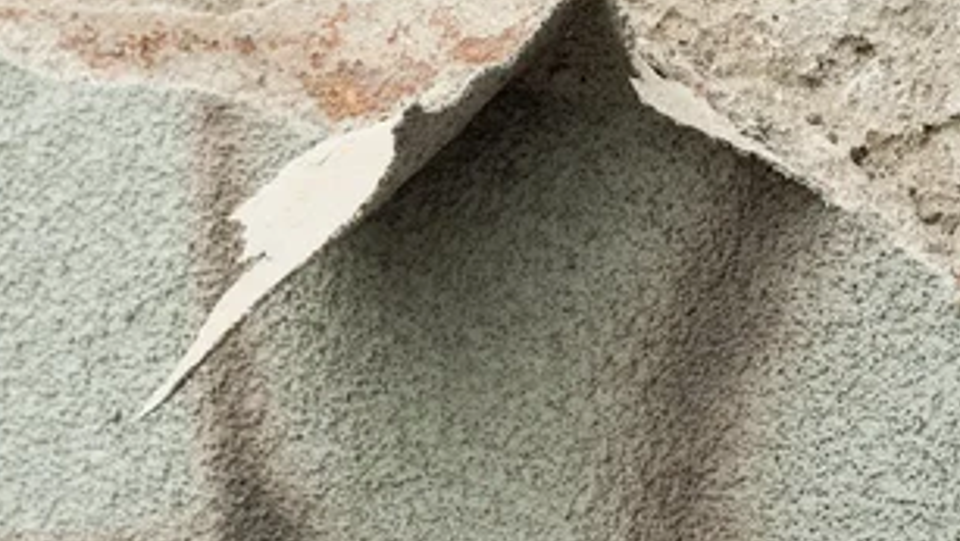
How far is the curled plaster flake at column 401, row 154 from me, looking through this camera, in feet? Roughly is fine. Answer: 6 feet
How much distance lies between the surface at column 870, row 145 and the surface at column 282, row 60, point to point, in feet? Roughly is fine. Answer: 1 foot
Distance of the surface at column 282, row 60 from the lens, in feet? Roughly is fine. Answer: 7 feet
